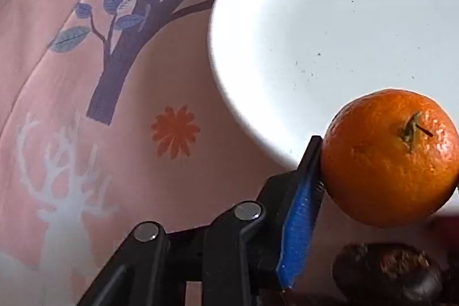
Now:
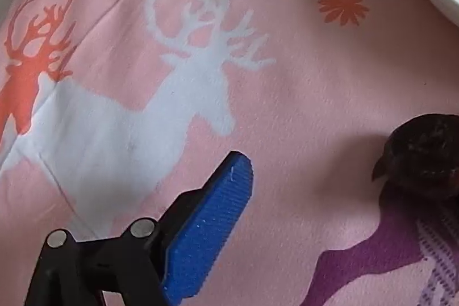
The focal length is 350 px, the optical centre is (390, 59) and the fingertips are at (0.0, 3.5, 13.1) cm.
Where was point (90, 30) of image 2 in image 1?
out of view
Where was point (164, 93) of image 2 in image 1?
[47, 250]
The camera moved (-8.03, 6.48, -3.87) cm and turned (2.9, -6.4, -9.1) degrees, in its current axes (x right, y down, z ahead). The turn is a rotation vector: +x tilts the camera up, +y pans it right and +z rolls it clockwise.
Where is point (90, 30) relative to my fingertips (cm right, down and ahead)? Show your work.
Match in image 1: out of view, so can't triangulate
Depth ≈ 16.1 cm
Right of the camera ≈ -19.1 cm
Down from the camera ≈ -1.9 cm
Offset = (right, down, depth) − fingertips = (-19.1, -1.9, 16.1) − (0.0, 3.5, 13.1) = (-19.1, -5.4, 3.0) cm
Between the fingers? no
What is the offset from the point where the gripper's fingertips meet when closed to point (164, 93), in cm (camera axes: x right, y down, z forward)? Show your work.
Match in image 1: (47, 250)
Lens distortion: too large to triangulate
Depth ≈ 15.5 cm
Right of the camera ≈ -11.8 cm
Down from the camera ≈ 1.8 cm
Offset = (right, down, depth) − fingertips = (-11.8, 1.8, 15.5) − (0.0, 3.5, 13.1) = (-11.8, -1.7, 2.4) cm
Between the fingers? no
